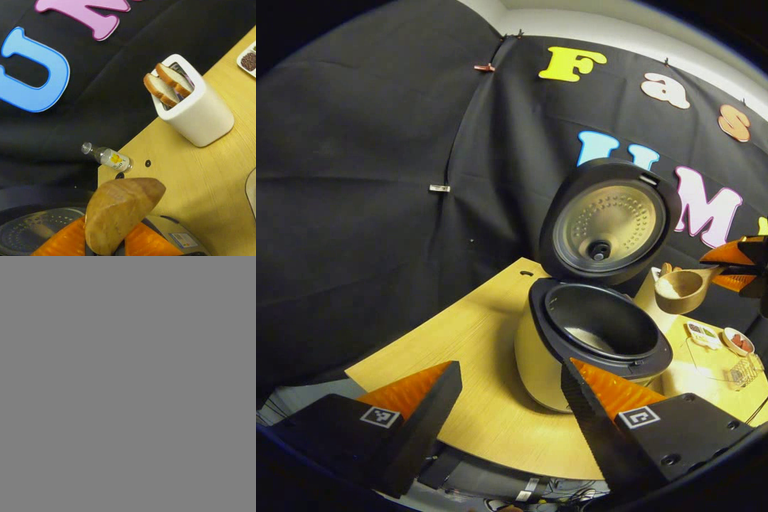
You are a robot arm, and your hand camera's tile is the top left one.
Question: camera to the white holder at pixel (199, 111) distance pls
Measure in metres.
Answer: 0.337 metres

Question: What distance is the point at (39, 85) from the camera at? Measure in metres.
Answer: 0.540 metres

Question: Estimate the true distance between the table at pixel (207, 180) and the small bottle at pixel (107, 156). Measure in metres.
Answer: 0.347 metres

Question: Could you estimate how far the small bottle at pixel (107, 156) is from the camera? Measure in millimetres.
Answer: 605 millimetres

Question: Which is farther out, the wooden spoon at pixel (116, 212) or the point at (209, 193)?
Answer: The point at (209, 193)

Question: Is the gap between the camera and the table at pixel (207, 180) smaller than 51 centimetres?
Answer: Yep

